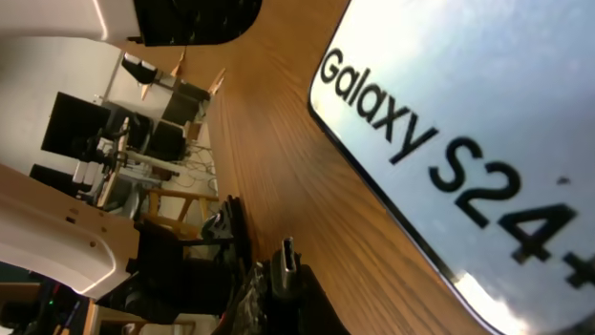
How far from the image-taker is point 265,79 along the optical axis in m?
0.589

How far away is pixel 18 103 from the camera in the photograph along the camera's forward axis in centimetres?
333.4

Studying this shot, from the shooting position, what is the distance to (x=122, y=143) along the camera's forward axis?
285.7 cm

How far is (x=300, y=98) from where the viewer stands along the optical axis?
0.459 meters

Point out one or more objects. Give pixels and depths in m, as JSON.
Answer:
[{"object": "charger connector", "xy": [286, 265], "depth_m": 0.079}]

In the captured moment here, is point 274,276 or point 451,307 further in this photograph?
point 451,307

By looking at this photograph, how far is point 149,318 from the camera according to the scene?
1.005 feet

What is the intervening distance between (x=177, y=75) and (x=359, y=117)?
2.742 feet

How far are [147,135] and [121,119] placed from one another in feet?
1.410

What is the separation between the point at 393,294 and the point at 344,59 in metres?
0.224

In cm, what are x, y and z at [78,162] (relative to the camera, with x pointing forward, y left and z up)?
(265.8, 191.8, 4.2)

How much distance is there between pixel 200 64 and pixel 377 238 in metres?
0.696

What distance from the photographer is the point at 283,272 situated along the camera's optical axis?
77 mm

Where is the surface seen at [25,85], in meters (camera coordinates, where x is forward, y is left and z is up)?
(3.326, 3.006, 0.907)

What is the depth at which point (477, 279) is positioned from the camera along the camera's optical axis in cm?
4.1

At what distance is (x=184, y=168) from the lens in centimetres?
344.0

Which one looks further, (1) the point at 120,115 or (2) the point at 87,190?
(1) the point at 120,115

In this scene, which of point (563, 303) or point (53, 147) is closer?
point (563, 303)
